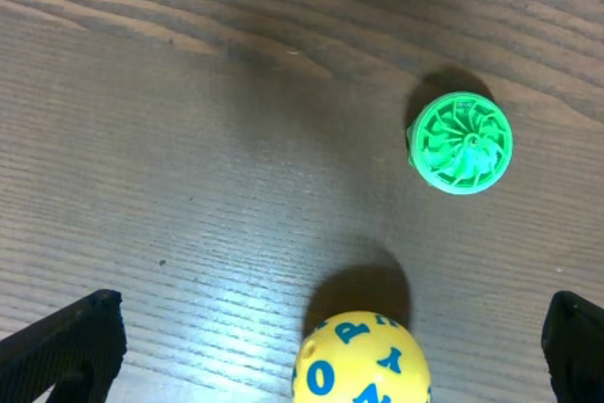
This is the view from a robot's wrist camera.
<question>Work out how far the gripper fingertips are from the green round toy. (in centimeters) Use a full sentence.</question>
<answer>The green round toy sits 14.8 cm from the gripper's fingertips.</answer>
<question>Where do I need to move, side to side and up and down, to be pointing at the yellow ball? (in centimeters) Use a full sentence.</question>
<answer>For the TCP to aim directly at the yellow ball, the required in-plane correction is 1.5 cm to the right and 8.9 cm down.</answer>
<question>Work out how far the yellow ball is from the camera's viewpoint. (in centimeters) Use a full sentence.</question>
<answer>From where the picture was taken, the yellow ball is about 18.8 cm away.</answer>
